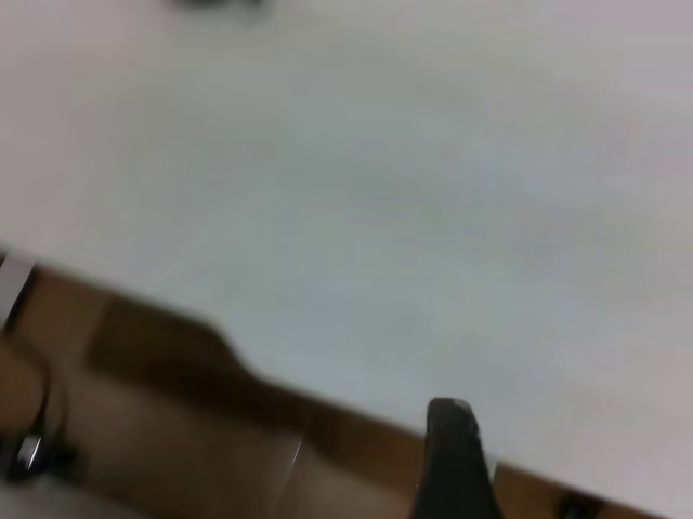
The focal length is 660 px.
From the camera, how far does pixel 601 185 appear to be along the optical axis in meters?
0.504

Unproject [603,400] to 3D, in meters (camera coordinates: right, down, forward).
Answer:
(0.181, 0.094, 0.458)

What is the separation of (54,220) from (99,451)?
95.7cm

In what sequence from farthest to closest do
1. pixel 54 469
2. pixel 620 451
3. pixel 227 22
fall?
pixel 54 469, pixel 227 22, pixel 620 451

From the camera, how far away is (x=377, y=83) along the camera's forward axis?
535 millimetres

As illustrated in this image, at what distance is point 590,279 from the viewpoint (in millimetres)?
484

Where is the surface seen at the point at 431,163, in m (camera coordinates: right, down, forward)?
(0.071, -0.079, 0.514)

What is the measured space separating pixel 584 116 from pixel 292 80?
23.3cm

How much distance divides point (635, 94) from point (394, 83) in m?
0.189

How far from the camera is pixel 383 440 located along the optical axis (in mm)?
1320

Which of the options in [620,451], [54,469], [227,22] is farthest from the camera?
[54,469]

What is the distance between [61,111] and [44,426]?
1.006 m

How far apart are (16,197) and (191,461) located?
0.921m

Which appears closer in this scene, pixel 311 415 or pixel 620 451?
pixel 620 451

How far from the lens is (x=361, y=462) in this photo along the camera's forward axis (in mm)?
1311

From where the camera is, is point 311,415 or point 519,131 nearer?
point 519,131

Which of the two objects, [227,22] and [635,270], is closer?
[635,270]

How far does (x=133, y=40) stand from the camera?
55.5 cm

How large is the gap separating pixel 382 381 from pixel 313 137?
0.199 meters

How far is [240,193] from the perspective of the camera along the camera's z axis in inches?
20.20

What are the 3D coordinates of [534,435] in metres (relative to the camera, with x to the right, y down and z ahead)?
(0.132, 0.116, 0.453)

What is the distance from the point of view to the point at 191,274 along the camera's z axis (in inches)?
19.49

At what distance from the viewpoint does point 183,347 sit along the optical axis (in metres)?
1.387
